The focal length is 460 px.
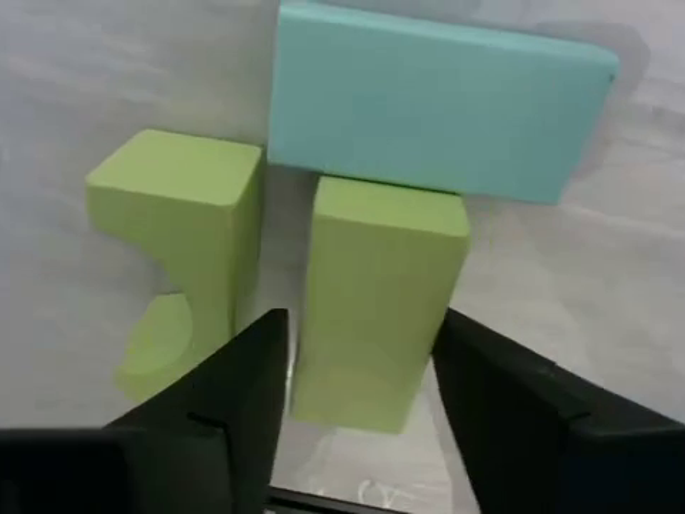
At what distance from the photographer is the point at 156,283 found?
5.44 inches

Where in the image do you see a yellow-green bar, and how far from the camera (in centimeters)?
(381,286), 9.1 centimeters

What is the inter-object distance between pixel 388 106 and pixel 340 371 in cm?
5.8

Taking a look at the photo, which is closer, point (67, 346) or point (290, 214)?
point (290, 214)

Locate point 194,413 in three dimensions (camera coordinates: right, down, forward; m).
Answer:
(-0.020, 0.021, 0.061)

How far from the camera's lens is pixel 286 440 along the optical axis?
0.180 metres

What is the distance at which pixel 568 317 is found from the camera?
0.448 feet

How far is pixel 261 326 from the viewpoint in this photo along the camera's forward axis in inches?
3.68

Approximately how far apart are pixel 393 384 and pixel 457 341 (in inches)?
0.91

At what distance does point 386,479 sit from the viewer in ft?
0.633

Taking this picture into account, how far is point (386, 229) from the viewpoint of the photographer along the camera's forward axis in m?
0.084

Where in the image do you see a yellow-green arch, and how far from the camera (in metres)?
(171,244), 0.087 metres

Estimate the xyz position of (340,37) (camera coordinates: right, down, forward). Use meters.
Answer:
(0.000, -0.037, 0.078)

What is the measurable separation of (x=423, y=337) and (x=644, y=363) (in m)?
0.091

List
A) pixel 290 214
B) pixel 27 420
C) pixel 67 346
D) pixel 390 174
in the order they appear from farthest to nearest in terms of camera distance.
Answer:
1. pixel 27 420
2. pixel 67 346
3. pixel 290 214
4. pixel 390 174

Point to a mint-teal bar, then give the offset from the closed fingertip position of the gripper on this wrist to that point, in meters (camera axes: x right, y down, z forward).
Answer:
(435, 104), offset (0.010, -0.046, -0.025)

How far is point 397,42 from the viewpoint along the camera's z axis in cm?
7.9

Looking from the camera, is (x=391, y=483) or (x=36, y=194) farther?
(x=391, y=483)

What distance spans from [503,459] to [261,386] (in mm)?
41

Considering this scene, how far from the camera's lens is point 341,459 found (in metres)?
0.187
